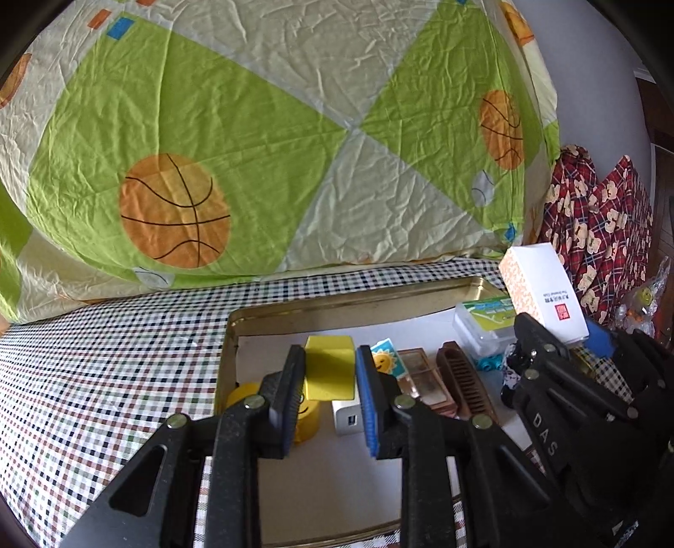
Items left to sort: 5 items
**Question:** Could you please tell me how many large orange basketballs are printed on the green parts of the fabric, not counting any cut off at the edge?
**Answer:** There are two large orange basketballs.

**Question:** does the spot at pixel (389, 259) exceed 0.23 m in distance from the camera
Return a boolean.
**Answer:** True

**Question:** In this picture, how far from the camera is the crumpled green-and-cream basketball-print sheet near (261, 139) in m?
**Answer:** Around 0.265 m.

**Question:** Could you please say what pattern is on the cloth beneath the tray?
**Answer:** A small checked pattern

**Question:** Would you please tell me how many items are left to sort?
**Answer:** There are 5 items left to sort.

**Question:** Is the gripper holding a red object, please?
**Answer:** No, the object in the gripper is yellow.

